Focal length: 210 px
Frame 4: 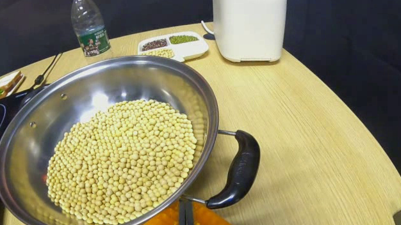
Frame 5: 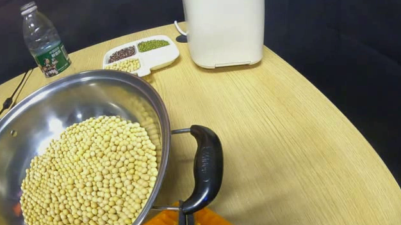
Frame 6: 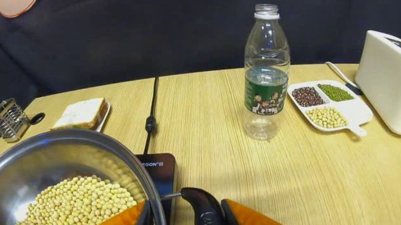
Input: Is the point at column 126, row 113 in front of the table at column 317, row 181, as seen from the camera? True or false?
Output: false
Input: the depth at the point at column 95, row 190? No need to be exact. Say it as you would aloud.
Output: nineteen centimetres
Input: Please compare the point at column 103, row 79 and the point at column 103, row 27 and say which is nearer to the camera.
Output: the point at column 103, row 27
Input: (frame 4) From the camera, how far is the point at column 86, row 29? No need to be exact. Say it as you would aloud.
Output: thirty-one centimetres
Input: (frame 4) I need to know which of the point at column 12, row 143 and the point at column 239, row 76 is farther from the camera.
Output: the point at column 239, row 76
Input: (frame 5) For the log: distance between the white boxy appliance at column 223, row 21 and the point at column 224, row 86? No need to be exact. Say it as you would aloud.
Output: eleven centimetres
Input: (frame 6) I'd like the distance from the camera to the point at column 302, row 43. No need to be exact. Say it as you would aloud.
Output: fifty-three centimetres
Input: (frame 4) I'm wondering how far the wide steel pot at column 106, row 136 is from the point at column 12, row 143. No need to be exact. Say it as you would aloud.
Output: thirteen centimetres
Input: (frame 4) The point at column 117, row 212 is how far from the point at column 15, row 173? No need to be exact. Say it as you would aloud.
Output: fourteen centimetres
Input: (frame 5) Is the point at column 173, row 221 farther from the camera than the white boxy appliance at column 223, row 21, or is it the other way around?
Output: the white boxy appliance at column 223, row 21
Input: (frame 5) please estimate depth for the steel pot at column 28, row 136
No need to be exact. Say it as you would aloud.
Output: twenty-one centimetres
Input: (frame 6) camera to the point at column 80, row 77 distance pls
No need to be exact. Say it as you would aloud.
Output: fifty-eight centimetres
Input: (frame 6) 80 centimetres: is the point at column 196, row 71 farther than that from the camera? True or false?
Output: false
